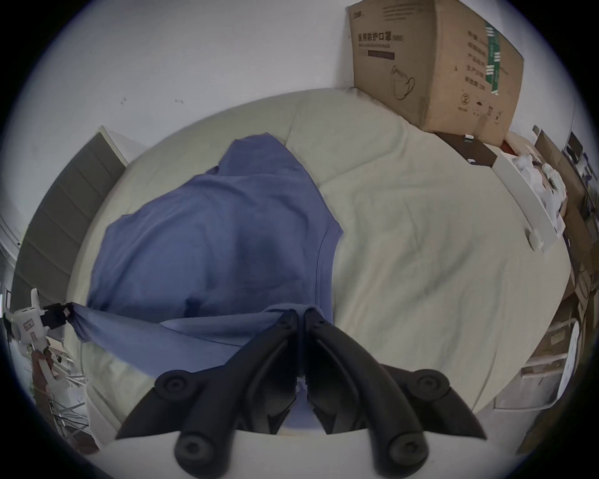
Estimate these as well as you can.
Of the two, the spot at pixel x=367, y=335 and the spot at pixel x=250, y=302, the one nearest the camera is the spot at pixel x=367, y=335.
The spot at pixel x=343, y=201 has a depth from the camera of 25 centimetres.
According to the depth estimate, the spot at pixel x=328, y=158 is 31 centimetres from the camera.
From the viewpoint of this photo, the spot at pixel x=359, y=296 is 18 centimetres away.
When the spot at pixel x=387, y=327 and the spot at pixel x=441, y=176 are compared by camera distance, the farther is the spot at pixel x=441, y=176.
